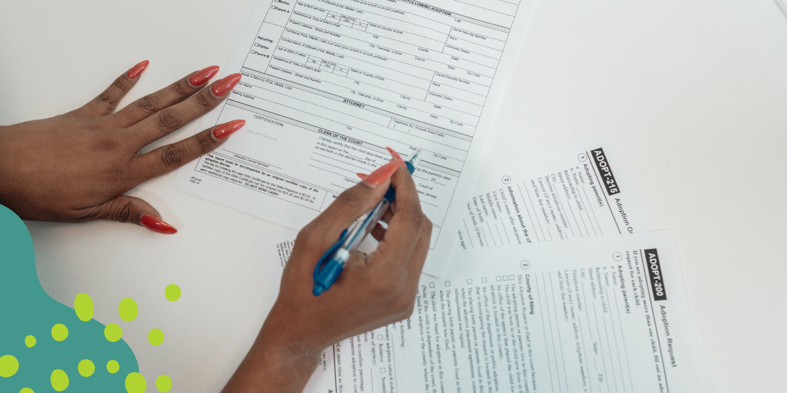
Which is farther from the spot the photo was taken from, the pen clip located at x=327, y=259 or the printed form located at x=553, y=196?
The printed form.
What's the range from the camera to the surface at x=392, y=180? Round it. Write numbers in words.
Thirty-six centimetres.
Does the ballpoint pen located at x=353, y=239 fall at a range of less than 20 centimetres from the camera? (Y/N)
N.
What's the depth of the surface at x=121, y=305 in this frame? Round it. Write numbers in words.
Forty-four centimetres.
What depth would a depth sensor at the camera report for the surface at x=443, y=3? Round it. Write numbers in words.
Forty-six centimetres.
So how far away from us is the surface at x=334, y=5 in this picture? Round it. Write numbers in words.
Forty-seven centimetres.
